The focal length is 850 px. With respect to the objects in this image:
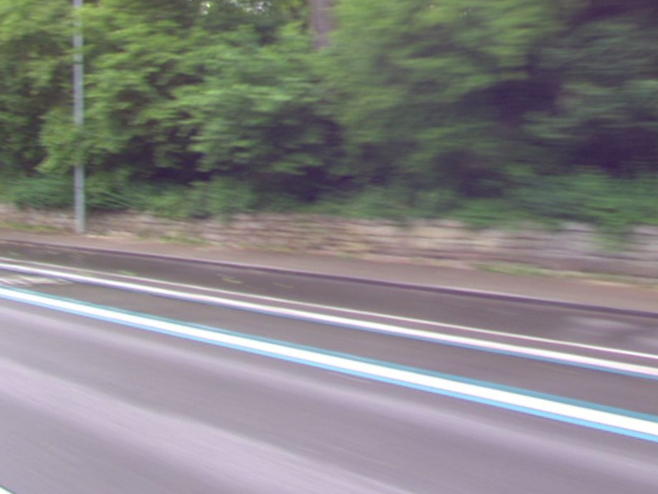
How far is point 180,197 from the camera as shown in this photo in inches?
835

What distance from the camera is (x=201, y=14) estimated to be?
78.3ft

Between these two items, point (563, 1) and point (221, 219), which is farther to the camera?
point (221, 219)

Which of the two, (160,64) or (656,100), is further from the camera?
(160,64)

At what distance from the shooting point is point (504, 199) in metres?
14.5

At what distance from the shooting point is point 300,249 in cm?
1747

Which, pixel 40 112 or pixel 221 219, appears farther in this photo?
pixel 40 112

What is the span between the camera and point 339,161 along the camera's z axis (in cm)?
1807

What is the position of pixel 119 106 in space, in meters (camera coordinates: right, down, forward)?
(-4.98, -3.32, 20.81)

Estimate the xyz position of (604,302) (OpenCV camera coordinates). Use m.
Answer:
(3.54, 0.70, 10.71)

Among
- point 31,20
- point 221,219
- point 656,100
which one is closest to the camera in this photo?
point 656,100

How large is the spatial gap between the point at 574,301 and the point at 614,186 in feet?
8.42

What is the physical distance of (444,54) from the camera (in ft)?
45.3

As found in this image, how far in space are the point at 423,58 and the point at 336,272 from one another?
3.88m

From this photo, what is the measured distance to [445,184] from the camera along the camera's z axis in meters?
15.1

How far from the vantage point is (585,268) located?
41.3ft

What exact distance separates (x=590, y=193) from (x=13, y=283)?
29.7ft

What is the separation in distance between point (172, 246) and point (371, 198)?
18.0ft

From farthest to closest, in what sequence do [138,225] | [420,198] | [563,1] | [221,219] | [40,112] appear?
[40,112] > [138,225] > [221,219] > [420,198] > [563,1]

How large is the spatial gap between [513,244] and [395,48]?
373 cm

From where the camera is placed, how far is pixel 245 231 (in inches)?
744

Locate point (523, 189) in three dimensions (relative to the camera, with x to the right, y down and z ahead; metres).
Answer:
(3.28, -0.93, 14.09)

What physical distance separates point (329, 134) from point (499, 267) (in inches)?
224
